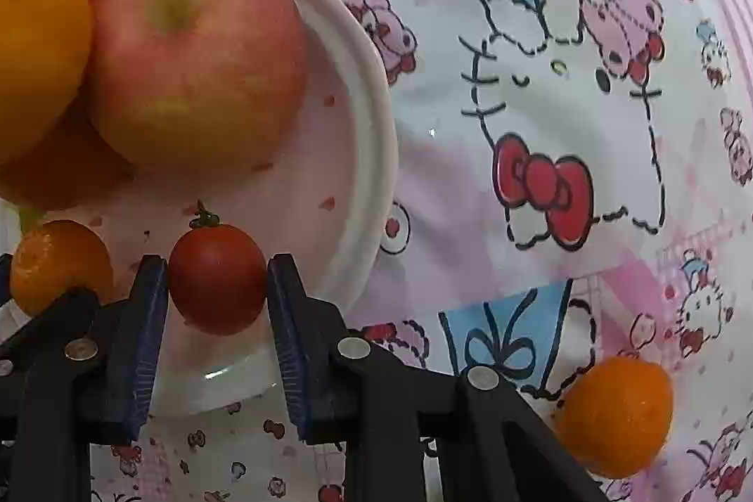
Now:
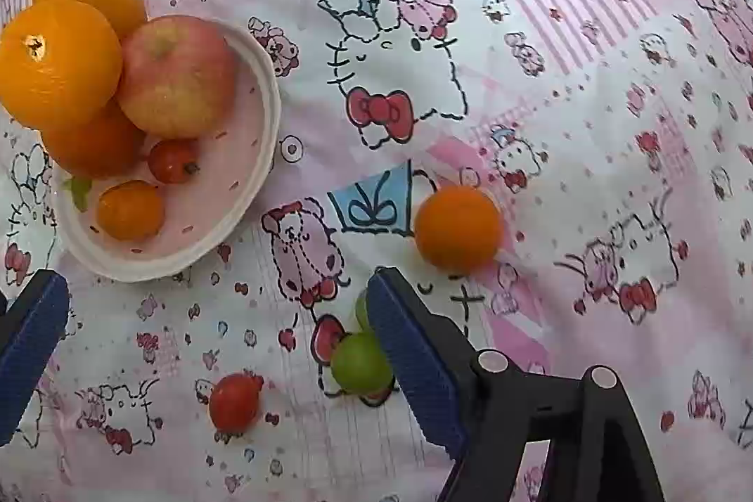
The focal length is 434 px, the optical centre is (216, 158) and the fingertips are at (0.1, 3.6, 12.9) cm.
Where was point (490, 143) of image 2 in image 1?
[680, 280]
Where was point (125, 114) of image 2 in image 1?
[95, 130]
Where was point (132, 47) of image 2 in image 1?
[117, 3]
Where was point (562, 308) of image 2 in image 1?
[671, 497]
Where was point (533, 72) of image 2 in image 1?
[740, 178]
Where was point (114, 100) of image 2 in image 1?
[78, 105]
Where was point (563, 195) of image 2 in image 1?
[726, 366]
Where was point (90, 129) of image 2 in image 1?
[36, 155]
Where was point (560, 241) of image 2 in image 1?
[702, 424]
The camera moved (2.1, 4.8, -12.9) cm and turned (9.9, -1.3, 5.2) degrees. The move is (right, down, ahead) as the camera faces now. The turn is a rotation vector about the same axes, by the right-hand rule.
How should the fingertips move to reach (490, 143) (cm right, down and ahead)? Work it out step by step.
In image 1: (680, 280)
Lens distortion: too large to triangulate
Depth ≈ 19.6 cm
Right of the camera ≈ 14.5 cm
Down from the camera ≈ -0.8 cm
Offset = (right, down, depth) − fingertips = (14.5, -0.8, 19.6) − (0.1, 3.6, 12.9) = (14.4, -4.4, 6.7) cm
Would the fingertips close on that exact spot? no
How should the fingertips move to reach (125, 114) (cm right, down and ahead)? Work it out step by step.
In image 1: (95, 130)
Lens distortion: small
With the camera's turn undone = (95, 130) rotated by (-9.9, 1.3, -5.2) degrees = (106, 216)
Parallax in y = 216 − 114 = 102 px
Pixels from centre = 216 − 158 = 58 px
Depth = (focal length × move down − pixels from centre × move ahead) / parallax = (434 × 4.8 − 58 × (-12.9)) / 102 = (2083.2 − (-748.2)) / 102 = 2831.4 / 102 = 27.8 cm
Right of the camera = (x − centre x) × depth / focal length = (125 − 216) × 27.8 / 434 = -5.8 cm
Down from the camera = (y − centre y) × depth / focal length = (114 − 158) × 27.8 / 434 = -2.8 cm
Offset = (right, down, depth) − fingertips = (-5.8, -2.8, 27.8) − (0.1, 3.6, 12.9) = (-5.9, -6.4, 14.9) cm
Would the fingertips close on that exact spot? no
